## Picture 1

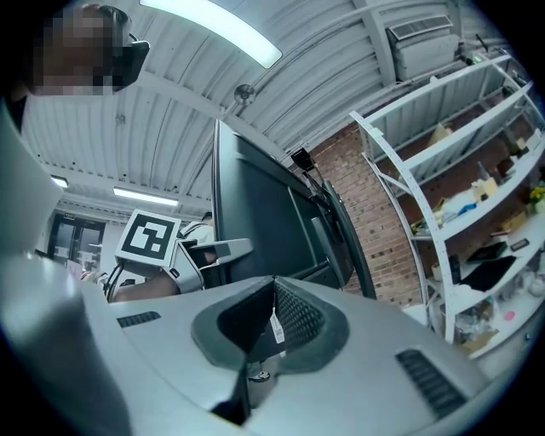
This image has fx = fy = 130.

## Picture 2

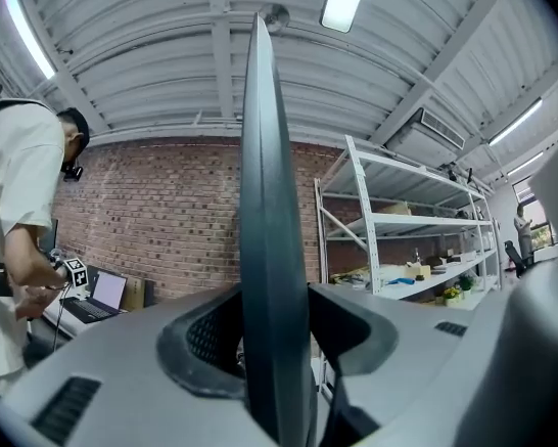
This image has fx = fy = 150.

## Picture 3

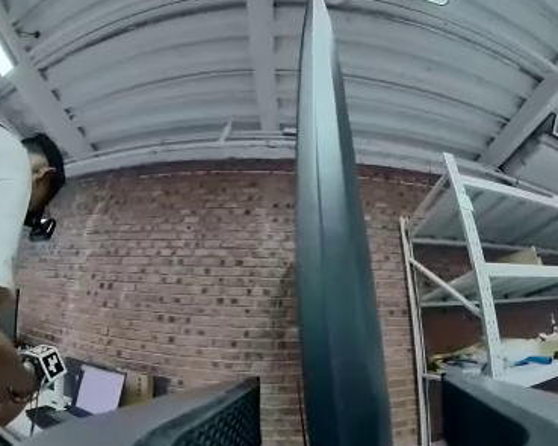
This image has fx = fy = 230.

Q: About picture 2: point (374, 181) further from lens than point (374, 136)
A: no
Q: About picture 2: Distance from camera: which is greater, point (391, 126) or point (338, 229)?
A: point (391, 126)
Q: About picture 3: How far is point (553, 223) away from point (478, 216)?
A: 0.62m
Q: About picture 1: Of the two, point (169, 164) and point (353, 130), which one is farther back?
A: point (169, 164)
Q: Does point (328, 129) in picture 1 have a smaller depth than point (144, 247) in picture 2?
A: no
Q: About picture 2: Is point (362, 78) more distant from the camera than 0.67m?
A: yes
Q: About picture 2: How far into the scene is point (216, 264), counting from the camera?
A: 1.18m
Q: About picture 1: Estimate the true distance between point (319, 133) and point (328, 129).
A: 0.13m
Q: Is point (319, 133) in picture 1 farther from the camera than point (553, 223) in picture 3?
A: yes
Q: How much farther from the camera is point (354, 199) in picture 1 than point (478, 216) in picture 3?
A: 0.29m
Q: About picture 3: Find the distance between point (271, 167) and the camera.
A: 1.77m
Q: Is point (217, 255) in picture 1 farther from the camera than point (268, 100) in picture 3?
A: no
